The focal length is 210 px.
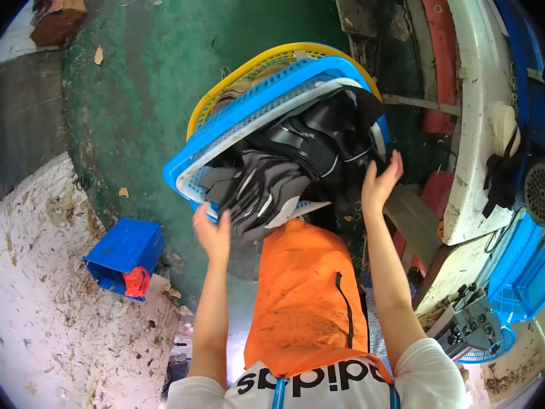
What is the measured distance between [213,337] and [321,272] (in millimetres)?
342

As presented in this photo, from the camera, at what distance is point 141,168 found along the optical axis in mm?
1000

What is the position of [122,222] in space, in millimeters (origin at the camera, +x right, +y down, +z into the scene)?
(-1000, 112, 1129)

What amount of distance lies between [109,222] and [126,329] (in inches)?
31.76

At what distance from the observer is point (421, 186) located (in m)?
1.02

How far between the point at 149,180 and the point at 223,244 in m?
0.86

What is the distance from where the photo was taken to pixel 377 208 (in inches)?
15.91

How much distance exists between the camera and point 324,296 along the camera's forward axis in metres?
0.52

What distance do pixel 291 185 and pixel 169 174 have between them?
309 mm

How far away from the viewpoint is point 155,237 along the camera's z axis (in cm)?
110.4

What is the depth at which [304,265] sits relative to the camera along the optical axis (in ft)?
1.88

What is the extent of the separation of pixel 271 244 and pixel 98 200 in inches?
51.52

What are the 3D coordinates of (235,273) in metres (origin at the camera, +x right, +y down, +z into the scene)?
(-0.258, 0.479, 1.390)

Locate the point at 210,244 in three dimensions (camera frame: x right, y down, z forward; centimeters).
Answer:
(-14.0, 8.9, 45.1)

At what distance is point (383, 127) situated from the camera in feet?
1.28

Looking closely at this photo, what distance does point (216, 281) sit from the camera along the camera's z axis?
0.42m

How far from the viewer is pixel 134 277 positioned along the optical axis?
80.7cm

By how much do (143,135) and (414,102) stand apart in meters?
1.29
